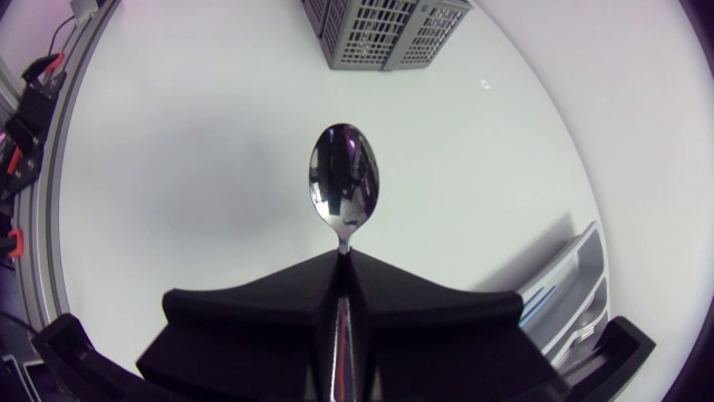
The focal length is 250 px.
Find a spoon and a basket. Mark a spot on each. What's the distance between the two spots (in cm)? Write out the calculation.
Spoon: at (343, 162), depth ≈ 9.3 cm
Basket: at (380, 34), depth ≈ 22.6 cm
Difference across the image ≈ 15.4 cm
Depth difference = 22.6 - 9.3 = 13.3 cm
Distance = √(difference across the image² + depth difference²) = √(15.4² + 13.3²) = 20.3 cm
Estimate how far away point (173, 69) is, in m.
0.224
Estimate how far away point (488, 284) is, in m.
0.231
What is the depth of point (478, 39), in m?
0.403
